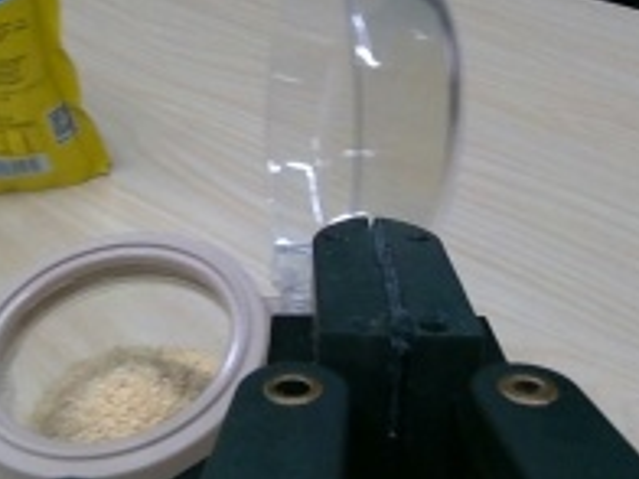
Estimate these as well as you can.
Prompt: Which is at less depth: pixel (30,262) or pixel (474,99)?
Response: Pixel (30,262)

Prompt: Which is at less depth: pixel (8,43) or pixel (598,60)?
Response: Pixel (8,43)

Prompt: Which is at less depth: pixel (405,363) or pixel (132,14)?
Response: Pixel (405,363)

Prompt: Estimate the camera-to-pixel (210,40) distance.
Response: 498 mm

